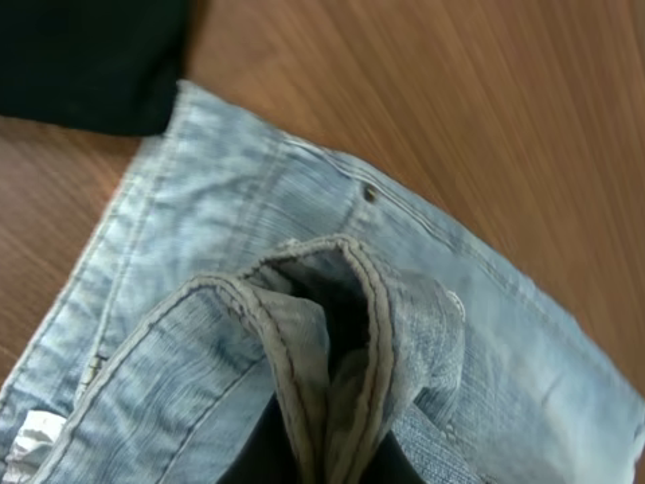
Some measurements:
The distance between the lens and the point at <225, 200> is 19.4 centimeters.
The distance between the lens and the point at <561, 51> is 29.9 centimeters.
The distance between the lens and the point at <550, 108> is 29.9 centimeters.
The distance between the lens and the point at <319, 162> is 21.2 centimeters.
The distance between the lens and the point at <445, 196> is 25.8 centimeters.
The distance between the lens and the point at <121, 385> is 17.4 centimeters.
